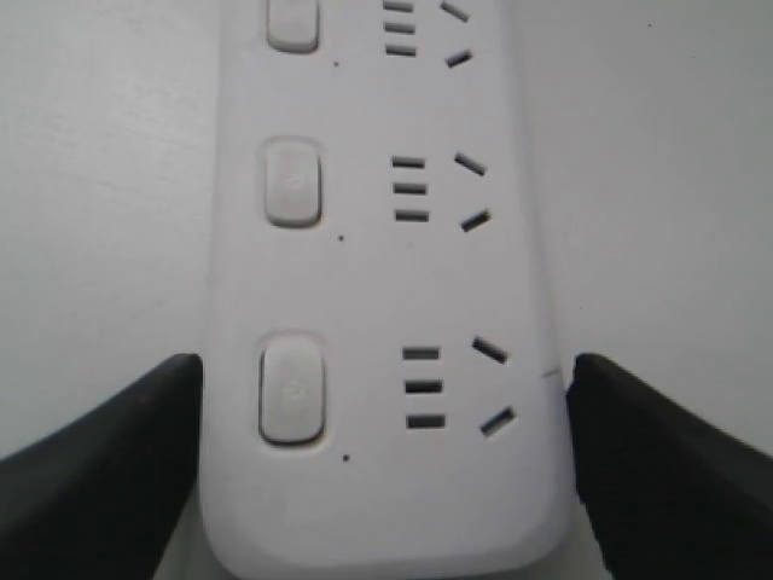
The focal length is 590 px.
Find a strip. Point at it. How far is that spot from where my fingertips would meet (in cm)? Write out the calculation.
Where the fingertips would meet: at (392, 421), depth ≈ 12.0 cm
Strip: at (375, 278), depth ≈ 11.7 cm
Ahead = object depth - fingertip depth = 11.7 - 12.0 = -0.3 cm
Right of the fingertips ≈ -0.4 cm
Down from the fingertips ≈ -2.9 cm
Distance = √(ahead² + right² + down²) = √((-0.3)² + (-0.4)² + (-2.9)²) = 2.9 cm
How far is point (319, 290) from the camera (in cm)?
11.4
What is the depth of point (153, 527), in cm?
9.8
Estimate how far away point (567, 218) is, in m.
0.16
